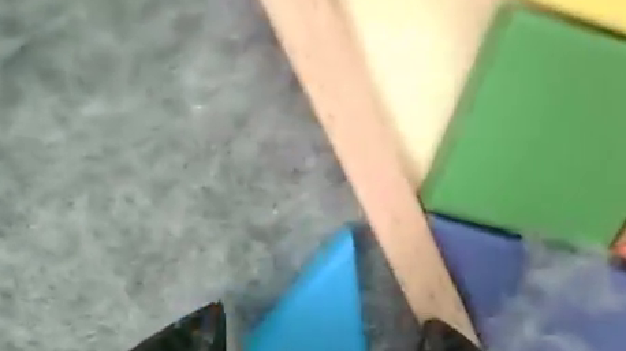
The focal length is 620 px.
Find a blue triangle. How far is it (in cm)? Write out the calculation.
Pixel: (306, 344)
Opposite edges: (246, 345), (362, 330)
Size in the image = √((362 - 246)² + (345 - 330)²) = 117 px
Actual size ≈ 2.4 cm
Depth = focal length · actual size / size in the image = 620 · 2.4 / 117 = 12.7 cm
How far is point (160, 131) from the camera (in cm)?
11.1
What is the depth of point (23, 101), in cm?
10.9
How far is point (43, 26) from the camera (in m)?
0.103
